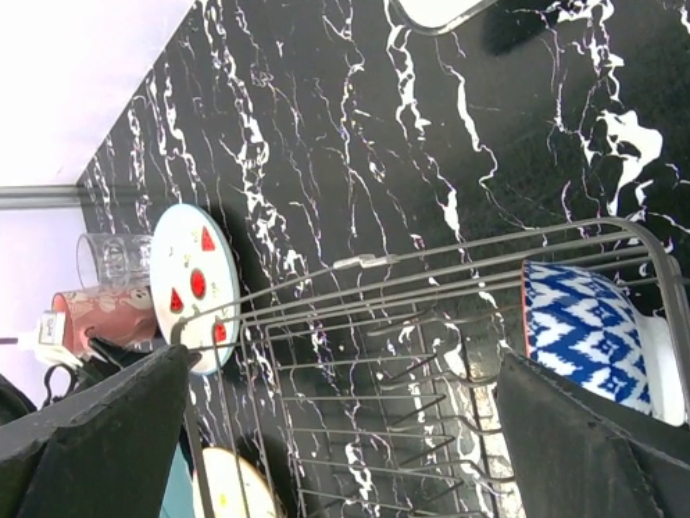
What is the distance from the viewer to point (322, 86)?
18.76 inches

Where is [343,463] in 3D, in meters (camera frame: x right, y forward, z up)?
(-0.001, 0.502, -0.192)

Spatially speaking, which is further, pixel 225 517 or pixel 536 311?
pixel 225 517

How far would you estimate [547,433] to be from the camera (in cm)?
10.9

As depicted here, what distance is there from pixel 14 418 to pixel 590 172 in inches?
21.41

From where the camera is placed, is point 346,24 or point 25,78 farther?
point 25,78

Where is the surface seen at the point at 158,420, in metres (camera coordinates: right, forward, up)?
(-0.044, 0.126, -0.038)

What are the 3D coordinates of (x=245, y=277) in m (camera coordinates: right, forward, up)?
(-0.109, 0.594, -0.020)

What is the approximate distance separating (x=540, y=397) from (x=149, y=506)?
89 mm

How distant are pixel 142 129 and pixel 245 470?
0.466 metres

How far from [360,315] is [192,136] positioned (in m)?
0.324

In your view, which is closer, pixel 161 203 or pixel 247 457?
pixel 247 457

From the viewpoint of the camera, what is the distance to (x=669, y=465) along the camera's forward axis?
6.9 centimetres

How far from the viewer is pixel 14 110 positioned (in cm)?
71.0

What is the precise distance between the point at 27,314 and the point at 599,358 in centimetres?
88.9

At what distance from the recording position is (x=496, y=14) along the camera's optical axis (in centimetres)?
35.4

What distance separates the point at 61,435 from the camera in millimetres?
85

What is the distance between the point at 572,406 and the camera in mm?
98

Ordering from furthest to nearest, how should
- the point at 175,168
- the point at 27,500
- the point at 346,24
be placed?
the point at 175,168 > the point at 346,24 > the point at 27,500

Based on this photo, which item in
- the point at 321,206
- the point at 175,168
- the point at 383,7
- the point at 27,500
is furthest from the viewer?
the point at 175,168

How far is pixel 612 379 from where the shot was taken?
20.6 centimetres

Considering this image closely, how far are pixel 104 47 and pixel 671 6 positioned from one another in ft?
1.944

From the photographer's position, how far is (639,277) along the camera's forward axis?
303mm
